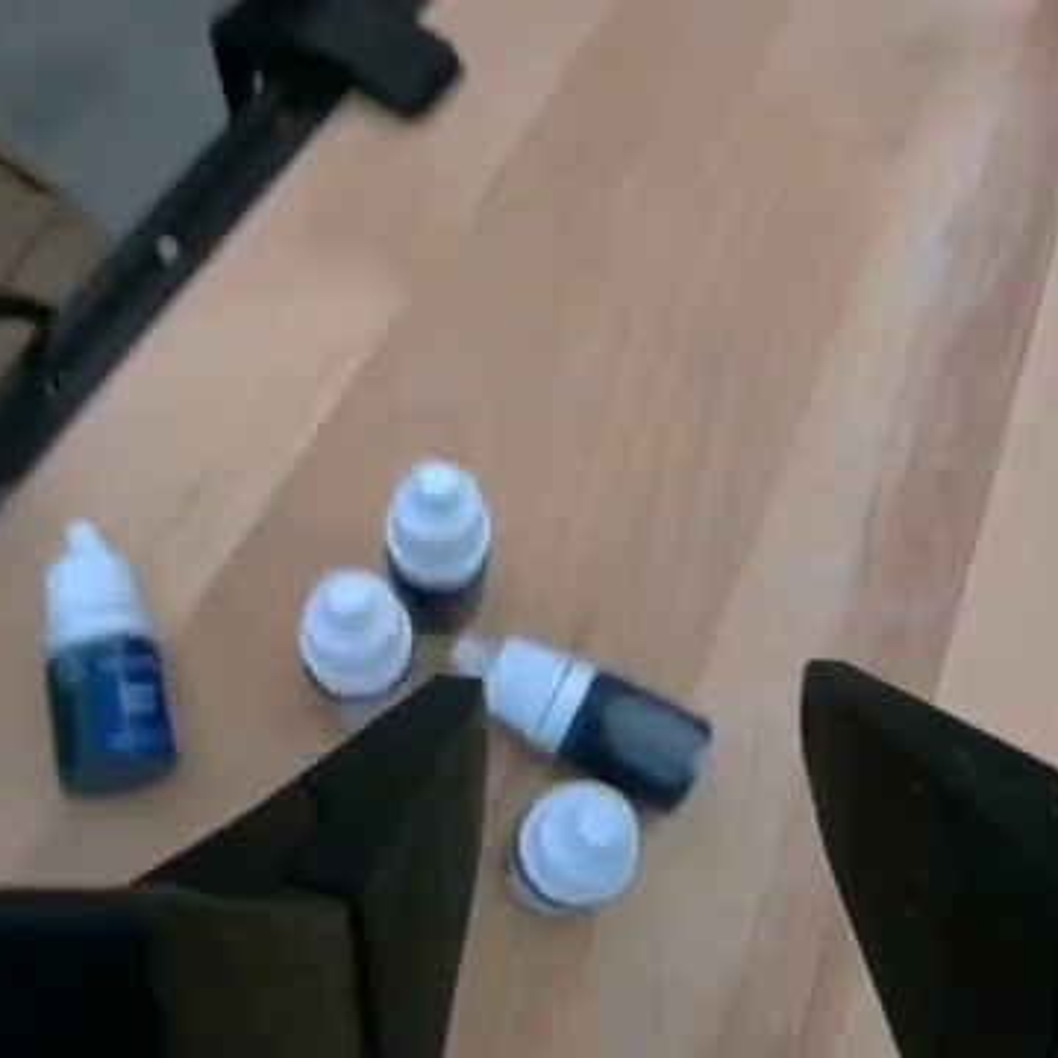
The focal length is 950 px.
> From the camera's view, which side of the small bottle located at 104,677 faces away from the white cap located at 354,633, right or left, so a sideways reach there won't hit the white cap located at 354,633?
left
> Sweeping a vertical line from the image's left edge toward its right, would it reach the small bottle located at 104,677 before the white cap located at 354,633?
yes
